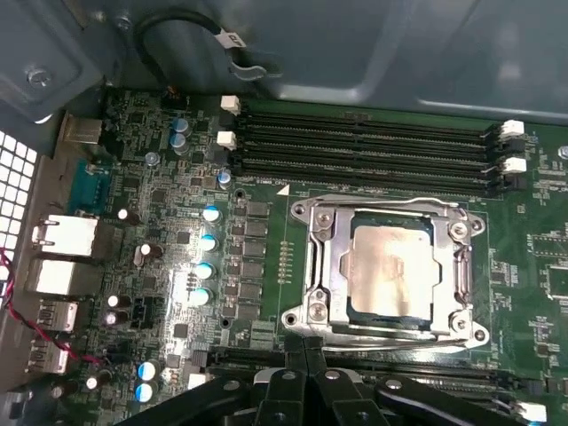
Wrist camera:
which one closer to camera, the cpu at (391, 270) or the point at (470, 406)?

the point at (470, 406)

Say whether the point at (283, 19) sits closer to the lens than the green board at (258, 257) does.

yes

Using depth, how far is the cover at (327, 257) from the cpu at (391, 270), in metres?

about 0.032 m

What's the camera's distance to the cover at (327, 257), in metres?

about 0.175 m

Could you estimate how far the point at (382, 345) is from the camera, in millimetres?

about 171 mm

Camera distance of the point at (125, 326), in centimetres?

about 17.2 cm

